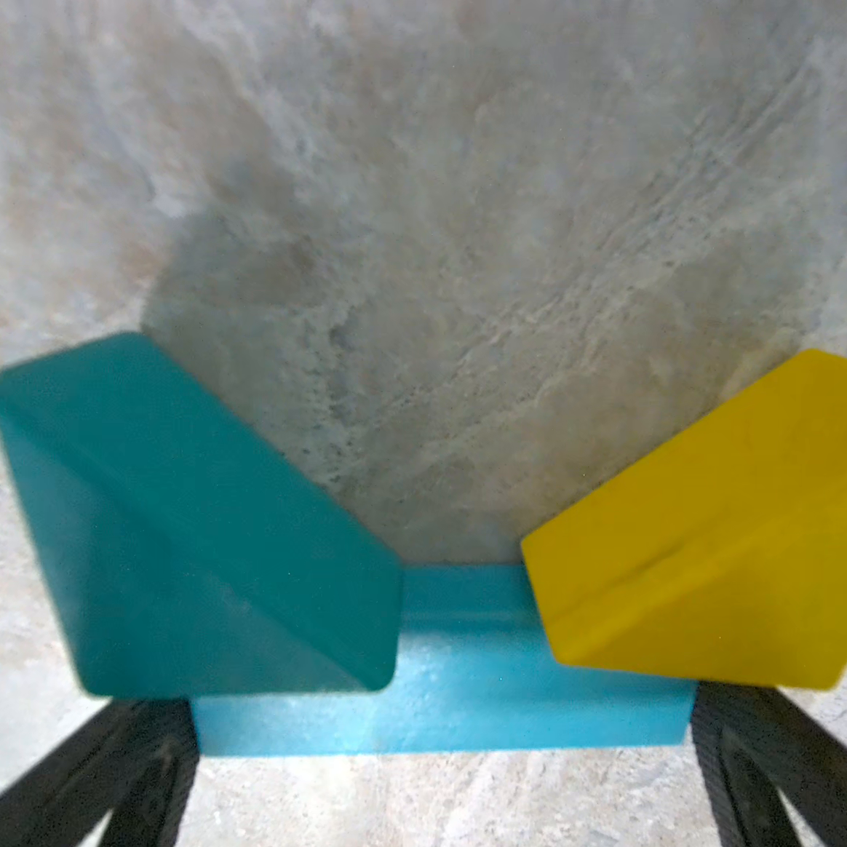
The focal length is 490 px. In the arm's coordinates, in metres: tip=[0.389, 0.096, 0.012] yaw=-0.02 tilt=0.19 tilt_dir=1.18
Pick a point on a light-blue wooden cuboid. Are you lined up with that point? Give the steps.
Light-blue wooden cuboid: pixel (486, 643)
Going straight down, the gripper lands at: (442, 711)
Error right in the image ≈ 0.007 m
Error up in the image ≈ 0.020 m
Image right, in the arm's axes = (cos(yaw), sin(yaw)) = (cos(-0.02), sin(-0.02)) = (1.000, -0.020)
Image up, in the arm's axes = (-sin(yaw), cos(yaw)) = (0.020, 1.000)
Move = error right * image right + error up * image up = 0.007 * (1.000, -0.020) + 0.020 * (0.020, 1.000) = (0.007, 0.020) m
Goal = tip + move = (0.389, 0.096) + (0.007, 0.020) = (0.396, 0.116) m
Distance to move = sqrt(0.007^2 + 0.020^2) = 0.021 m
Lined up (within 0.02 m)? 0.021 >= 0.02, so no
